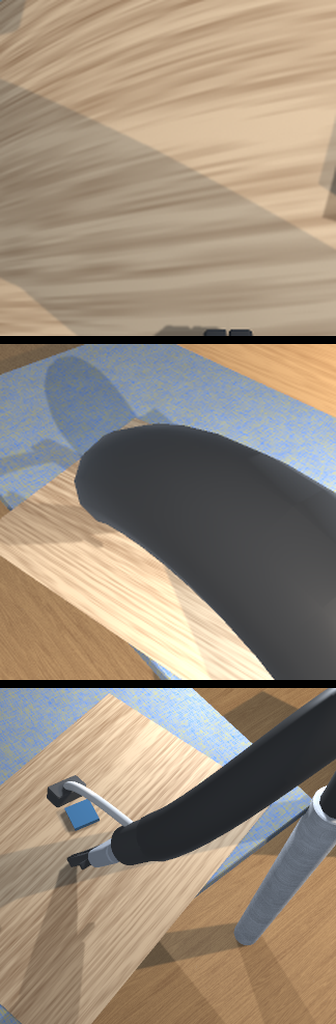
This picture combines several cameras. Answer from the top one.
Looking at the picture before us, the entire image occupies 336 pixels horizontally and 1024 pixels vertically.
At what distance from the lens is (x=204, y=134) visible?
0.463ft

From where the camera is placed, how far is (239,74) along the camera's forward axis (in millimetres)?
139

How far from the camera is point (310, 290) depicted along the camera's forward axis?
0.112 meters

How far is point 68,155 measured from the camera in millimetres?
172

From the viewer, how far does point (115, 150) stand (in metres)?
0.159

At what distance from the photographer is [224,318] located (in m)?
0.124

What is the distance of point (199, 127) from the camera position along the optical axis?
0.468 ft

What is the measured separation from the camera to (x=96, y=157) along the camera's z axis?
0.164 m

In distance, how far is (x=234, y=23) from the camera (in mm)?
145
